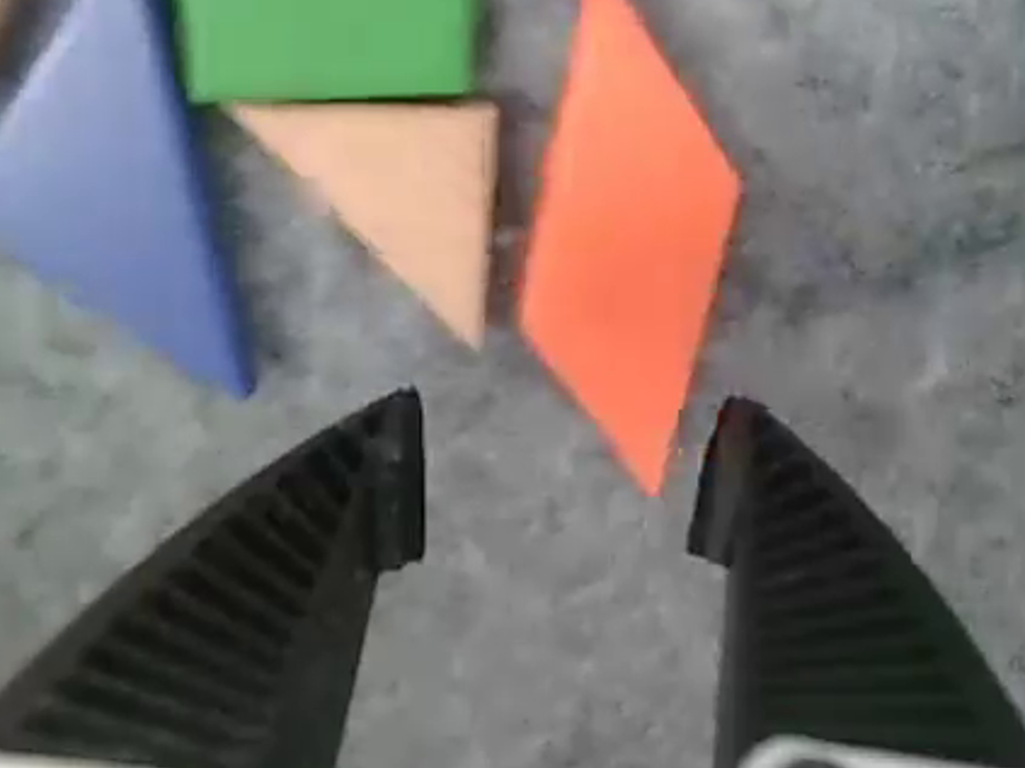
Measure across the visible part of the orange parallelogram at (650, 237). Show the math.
True size: about 2.7 cm
Endpoints: (531, 211), (725, 254)
Size in pixels = sqrt((725 - 531)^2 + (254 - 211)^2) = 199 px
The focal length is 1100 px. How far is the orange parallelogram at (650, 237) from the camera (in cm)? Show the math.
Distance = focal length * true size / size in pixels = 1100 * 2.7 / 199 = 14.9 cm
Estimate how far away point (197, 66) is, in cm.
13.7
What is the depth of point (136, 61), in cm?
13.7
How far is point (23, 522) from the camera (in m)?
0.174
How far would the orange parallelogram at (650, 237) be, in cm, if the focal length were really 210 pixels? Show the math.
Distance = focal length * true size / size in pixels = 210 * 2.7 / 199 = 2.8 cm
